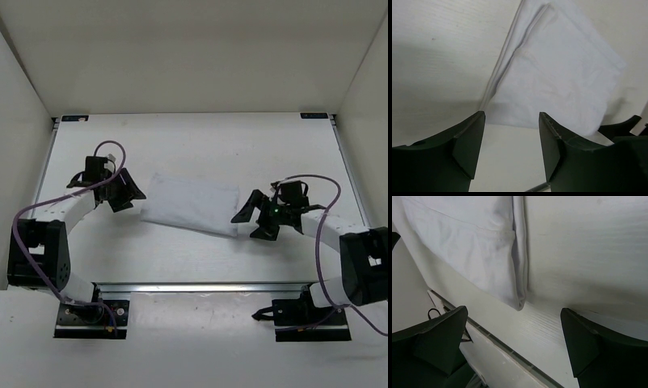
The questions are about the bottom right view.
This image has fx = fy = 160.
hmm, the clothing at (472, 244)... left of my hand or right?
I'm going with left.

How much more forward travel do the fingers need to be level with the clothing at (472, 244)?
About 9.1cm along the axis.

